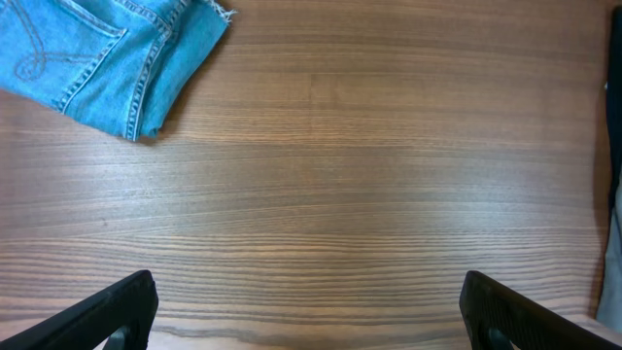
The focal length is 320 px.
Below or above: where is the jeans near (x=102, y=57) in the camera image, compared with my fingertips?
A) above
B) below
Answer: A
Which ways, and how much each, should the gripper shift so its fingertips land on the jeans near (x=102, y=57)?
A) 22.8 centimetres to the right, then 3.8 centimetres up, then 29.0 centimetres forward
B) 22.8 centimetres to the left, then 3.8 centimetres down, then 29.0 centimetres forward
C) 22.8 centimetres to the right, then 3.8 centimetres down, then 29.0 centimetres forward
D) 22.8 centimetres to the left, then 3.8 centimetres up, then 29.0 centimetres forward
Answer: D
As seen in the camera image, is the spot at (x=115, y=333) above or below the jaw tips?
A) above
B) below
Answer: B
